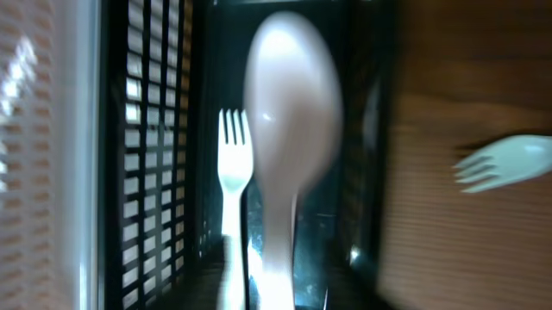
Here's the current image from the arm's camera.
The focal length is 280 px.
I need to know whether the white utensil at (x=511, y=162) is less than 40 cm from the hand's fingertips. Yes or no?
yes

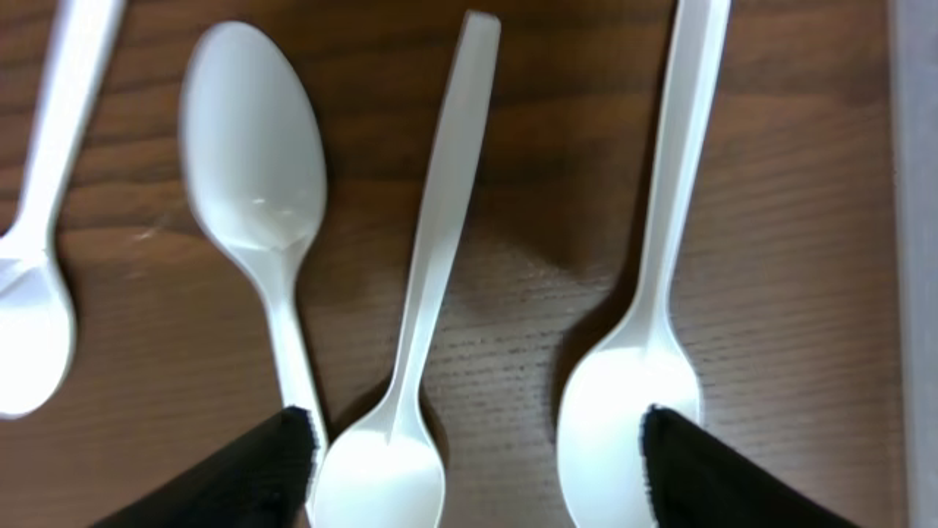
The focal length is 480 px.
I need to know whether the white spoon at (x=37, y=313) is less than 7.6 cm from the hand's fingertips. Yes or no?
no

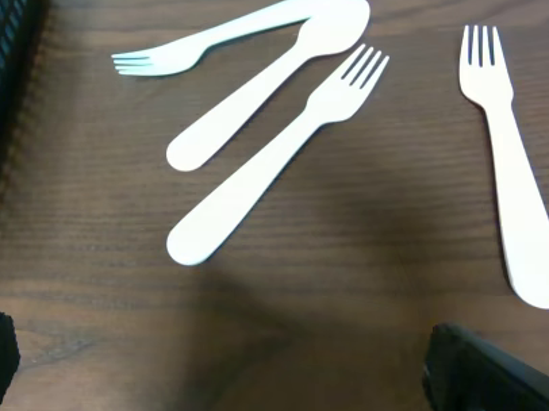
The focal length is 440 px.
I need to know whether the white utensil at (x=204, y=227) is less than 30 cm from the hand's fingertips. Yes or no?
yes

